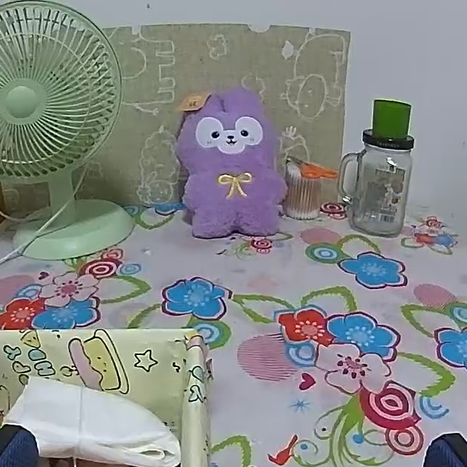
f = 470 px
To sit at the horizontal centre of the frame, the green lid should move left.
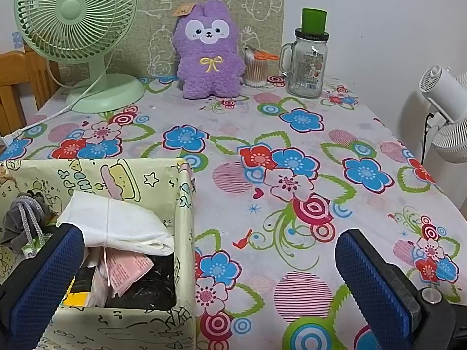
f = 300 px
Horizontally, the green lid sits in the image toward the right.
